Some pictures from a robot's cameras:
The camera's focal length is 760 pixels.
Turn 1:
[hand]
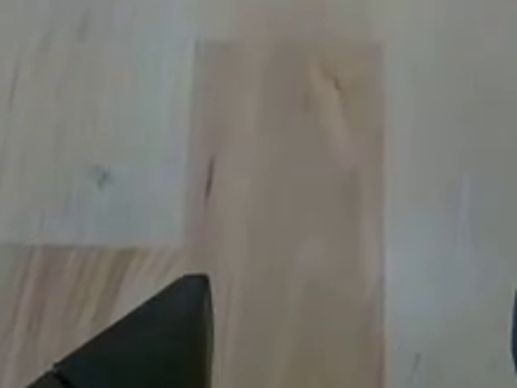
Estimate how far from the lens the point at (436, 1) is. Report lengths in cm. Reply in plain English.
The point at (436, 1) sits about 17.4 cm away.
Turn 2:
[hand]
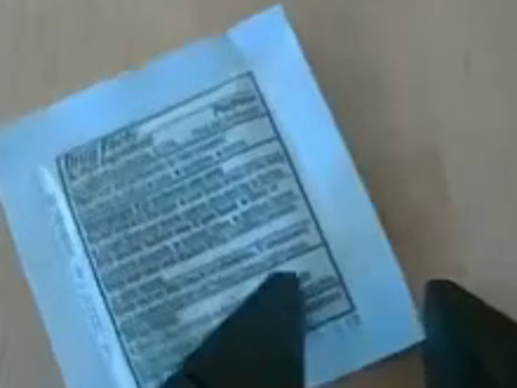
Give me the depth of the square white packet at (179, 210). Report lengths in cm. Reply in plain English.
That's 10.2 cm.
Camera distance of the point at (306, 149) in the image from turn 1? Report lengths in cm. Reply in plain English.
Roughly 16.9 cm from the viewpoint.
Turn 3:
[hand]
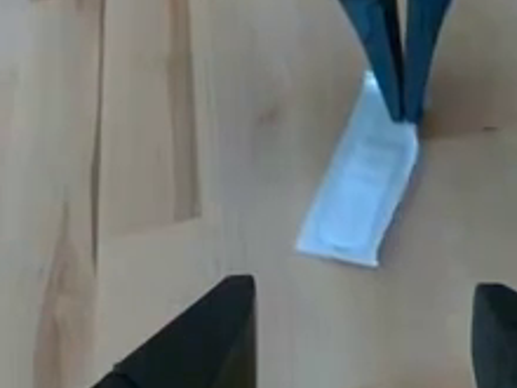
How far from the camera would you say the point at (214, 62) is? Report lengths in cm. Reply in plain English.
The camera is 34.9 cm from the point at (214, 62).
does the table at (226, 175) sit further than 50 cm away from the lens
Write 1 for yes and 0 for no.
0
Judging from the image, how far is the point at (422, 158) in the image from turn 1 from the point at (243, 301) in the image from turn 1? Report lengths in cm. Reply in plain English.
roughly 5.0 cm
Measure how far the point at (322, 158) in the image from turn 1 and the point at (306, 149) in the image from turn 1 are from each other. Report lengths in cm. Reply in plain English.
0.4 cm or so.
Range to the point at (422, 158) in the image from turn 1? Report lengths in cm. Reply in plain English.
Estimated at 16.6 cm.
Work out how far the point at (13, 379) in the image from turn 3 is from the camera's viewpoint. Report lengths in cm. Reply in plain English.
The camera is 28.3 cm from the point at (13, 379) in the image from turn 3.
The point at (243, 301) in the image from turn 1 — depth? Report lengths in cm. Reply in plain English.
16.3 cm from the camera.
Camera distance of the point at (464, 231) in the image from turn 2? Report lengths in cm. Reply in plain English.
The camera is 9.7 cm from the point at (464, 231) in the image from turn 2.
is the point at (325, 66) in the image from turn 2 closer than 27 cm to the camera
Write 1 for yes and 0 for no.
1
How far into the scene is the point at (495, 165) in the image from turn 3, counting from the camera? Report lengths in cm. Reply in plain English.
Roughly 28.5 cm from the viewpoint.
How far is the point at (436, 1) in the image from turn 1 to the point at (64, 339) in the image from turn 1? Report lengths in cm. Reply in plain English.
I'd say 11.2 cm.
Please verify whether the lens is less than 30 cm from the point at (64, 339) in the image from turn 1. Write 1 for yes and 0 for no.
1
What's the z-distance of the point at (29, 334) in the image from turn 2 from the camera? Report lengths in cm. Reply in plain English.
About 11.0 cm from the camera.
